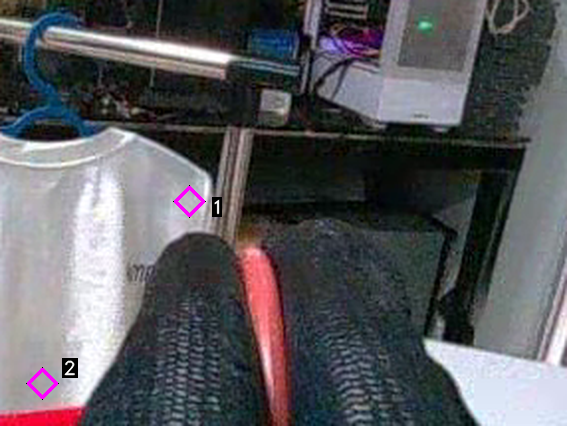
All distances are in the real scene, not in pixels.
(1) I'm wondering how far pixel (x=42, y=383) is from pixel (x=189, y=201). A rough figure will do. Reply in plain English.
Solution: The Euclidean distance from pixel (x=189, y=201) to pixel (x=42, y=383) measures 0.20 meters.
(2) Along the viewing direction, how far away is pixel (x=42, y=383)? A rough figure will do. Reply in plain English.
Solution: The distance from the camera to pixel (x=42, y=383) is 0.66 meters.
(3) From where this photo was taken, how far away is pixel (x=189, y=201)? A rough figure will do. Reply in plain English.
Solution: The depth of pixel (x=189, y=201) is 0.70 meters.
